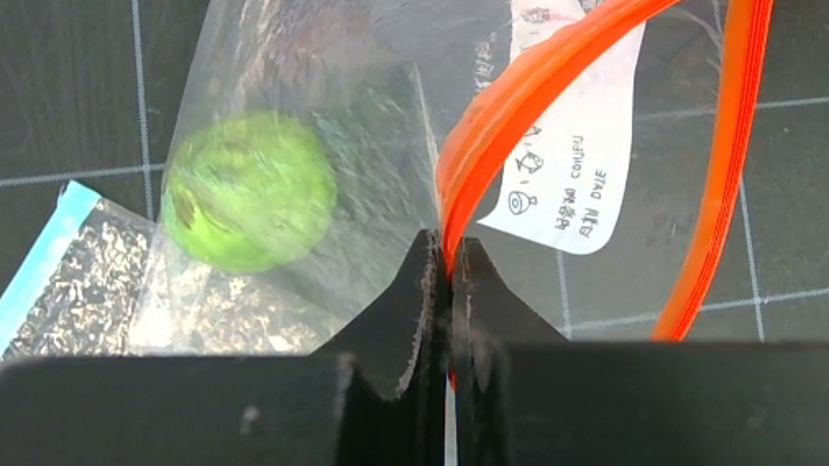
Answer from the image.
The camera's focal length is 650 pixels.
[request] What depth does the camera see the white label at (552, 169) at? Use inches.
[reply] It's 10.2 in away.
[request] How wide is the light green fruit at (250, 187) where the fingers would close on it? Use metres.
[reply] I'd say 0.084 m.
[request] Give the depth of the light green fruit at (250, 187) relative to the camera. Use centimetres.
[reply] It's about 30.6 cm away.
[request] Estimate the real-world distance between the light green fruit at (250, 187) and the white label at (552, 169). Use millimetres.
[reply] Best guess: 145 mm.
